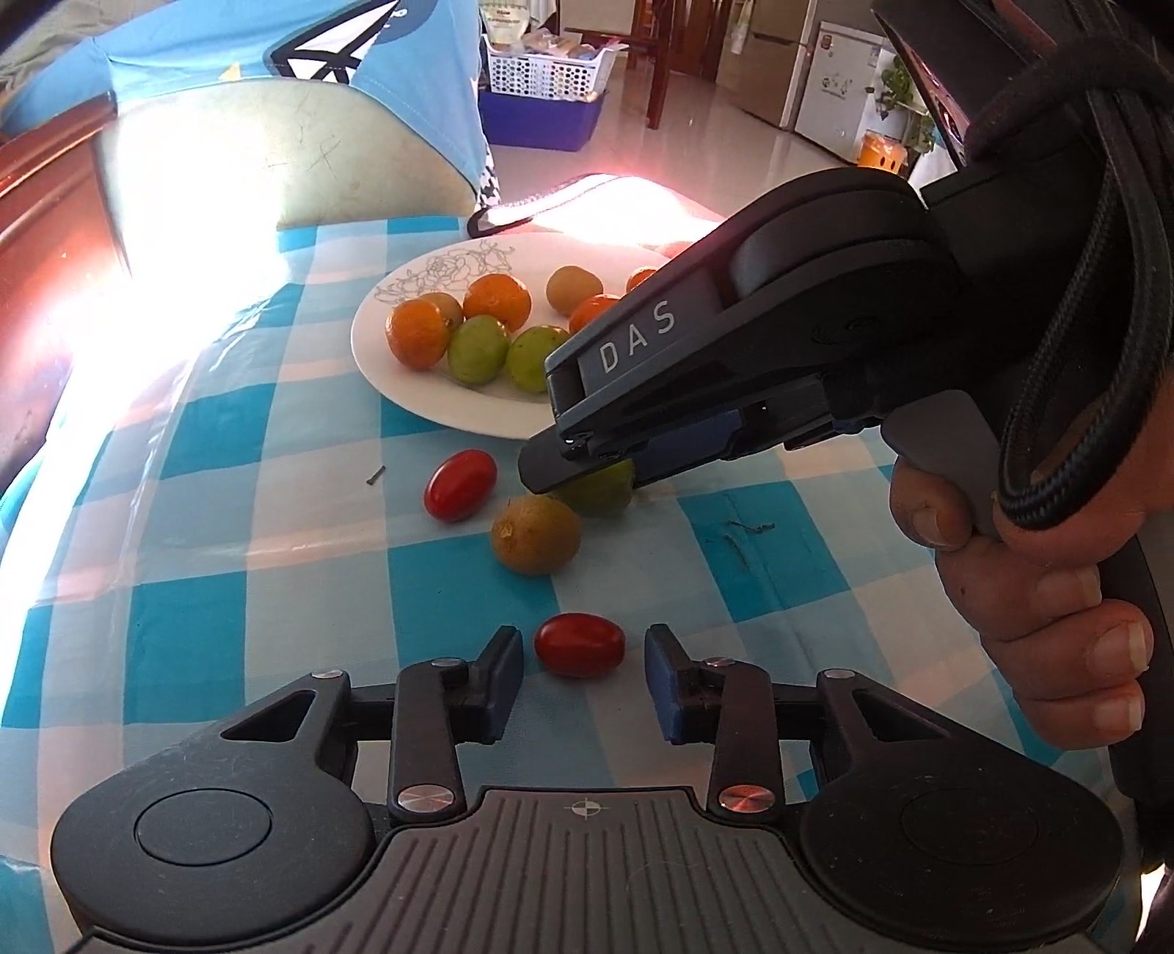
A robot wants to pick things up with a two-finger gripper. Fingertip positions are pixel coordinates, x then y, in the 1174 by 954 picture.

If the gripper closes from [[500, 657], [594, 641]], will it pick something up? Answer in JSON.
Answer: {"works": false, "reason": "finger_hits_object"}

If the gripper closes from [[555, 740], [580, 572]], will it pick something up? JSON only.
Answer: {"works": false, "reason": "blocked"}

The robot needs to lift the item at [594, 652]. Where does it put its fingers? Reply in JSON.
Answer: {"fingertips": [[577, 599], [578, 711]]}

